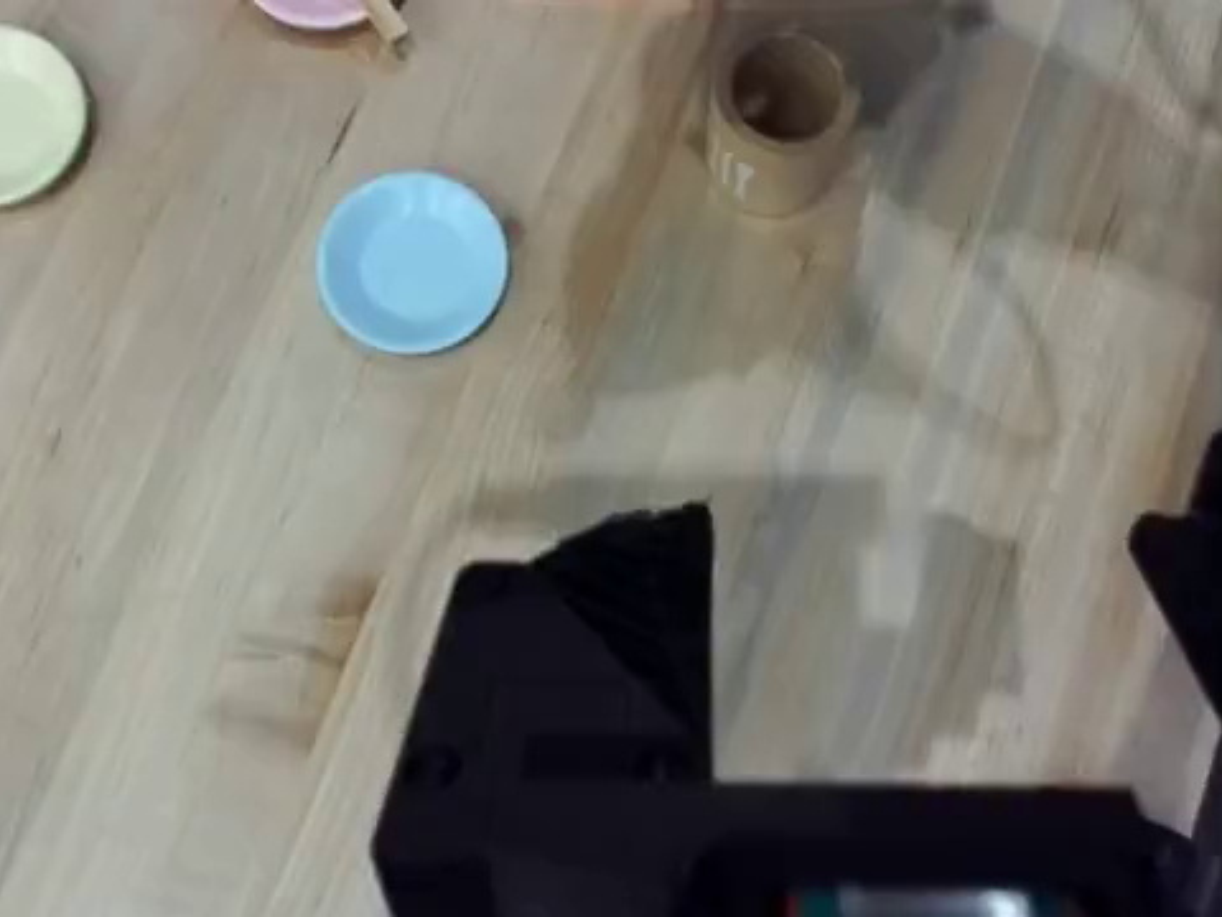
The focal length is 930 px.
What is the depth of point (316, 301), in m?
0.397
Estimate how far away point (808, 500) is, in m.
0.401
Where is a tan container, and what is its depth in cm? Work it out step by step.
Position in the image: (777, 166)
Opposite edges: (709, 123), (854, 123)
Apparent size = 854 − 709 = 145 px
Real size ≈ 5.6 cm
Distance = focal length × real size ÷ apparent size = 930 × 5.6 ÷ 145 = 35.9 cm
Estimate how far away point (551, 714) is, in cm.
11.4
